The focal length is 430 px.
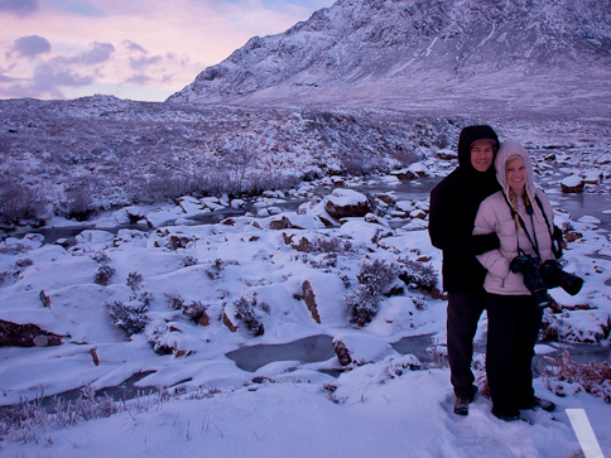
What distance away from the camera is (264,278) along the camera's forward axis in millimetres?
7595

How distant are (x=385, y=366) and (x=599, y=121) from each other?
44517 mm

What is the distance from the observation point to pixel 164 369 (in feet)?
17.8

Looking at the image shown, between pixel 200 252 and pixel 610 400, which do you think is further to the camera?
pixel 200 252

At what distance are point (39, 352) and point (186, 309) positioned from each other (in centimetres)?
185

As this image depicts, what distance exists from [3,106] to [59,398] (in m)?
32.1

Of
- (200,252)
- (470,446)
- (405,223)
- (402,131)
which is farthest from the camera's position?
(402,131)

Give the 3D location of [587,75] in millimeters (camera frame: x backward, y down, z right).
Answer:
(-69573, -26761, 48731)

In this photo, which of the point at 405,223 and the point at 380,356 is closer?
the point at 380,356

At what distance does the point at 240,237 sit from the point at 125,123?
20865 millimetres

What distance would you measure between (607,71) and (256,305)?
293 ft

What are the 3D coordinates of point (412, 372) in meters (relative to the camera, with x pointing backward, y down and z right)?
(-4.19, 1.32, 1.01)

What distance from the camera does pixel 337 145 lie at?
2360 centimetres

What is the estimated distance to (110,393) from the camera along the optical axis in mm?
5014

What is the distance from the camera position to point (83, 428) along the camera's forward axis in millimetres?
3325

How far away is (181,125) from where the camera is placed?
1072 inches

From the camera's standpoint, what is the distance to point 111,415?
356cm

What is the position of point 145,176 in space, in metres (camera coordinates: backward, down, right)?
(-17.40, -2.23, -6.38)

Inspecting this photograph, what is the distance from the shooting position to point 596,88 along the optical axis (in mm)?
60332

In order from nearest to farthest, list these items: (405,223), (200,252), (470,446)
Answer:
(470,446) < (200,252) < (405,223)

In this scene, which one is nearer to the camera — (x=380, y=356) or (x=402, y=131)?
(x=380, y=356)

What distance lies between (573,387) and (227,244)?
23.9ft

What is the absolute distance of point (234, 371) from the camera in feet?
17.5
